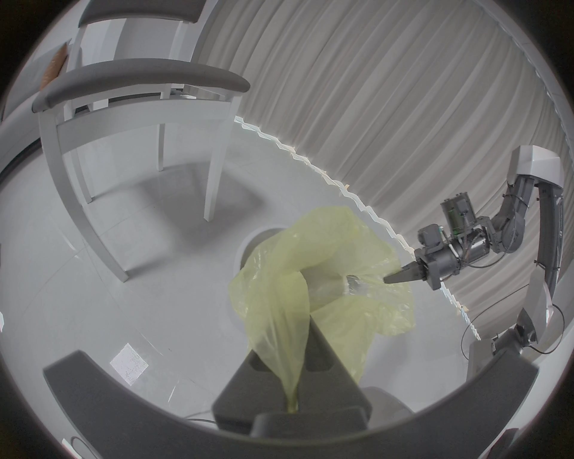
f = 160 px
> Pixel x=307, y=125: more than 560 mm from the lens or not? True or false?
True.
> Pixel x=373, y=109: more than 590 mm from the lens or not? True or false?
True.
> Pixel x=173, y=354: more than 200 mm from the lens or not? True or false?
True.
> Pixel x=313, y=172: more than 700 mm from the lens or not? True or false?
True.
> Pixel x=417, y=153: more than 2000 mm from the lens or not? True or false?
False.
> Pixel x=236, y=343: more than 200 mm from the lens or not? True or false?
True.
